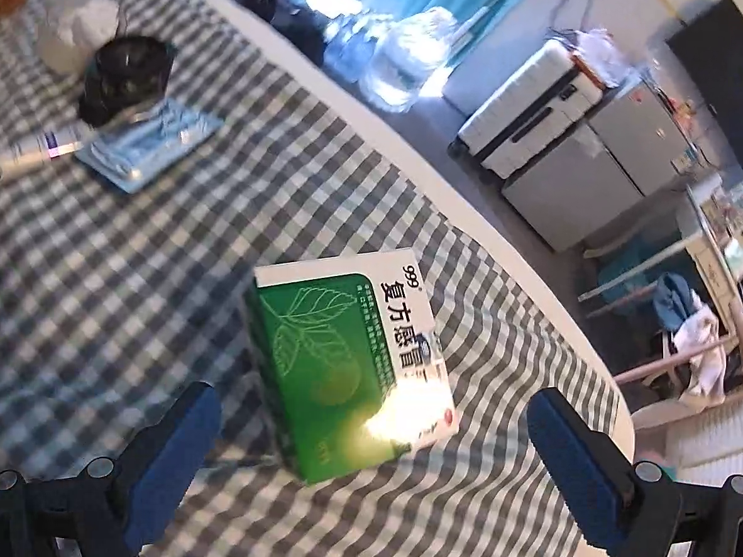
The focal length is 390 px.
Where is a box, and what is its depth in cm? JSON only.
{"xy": [352, 364], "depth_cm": 16.0}
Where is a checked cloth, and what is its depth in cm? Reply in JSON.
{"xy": [451, 537], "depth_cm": 21.7}
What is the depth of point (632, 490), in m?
0.06
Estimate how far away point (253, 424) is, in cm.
20.0
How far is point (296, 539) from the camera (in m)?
0.18
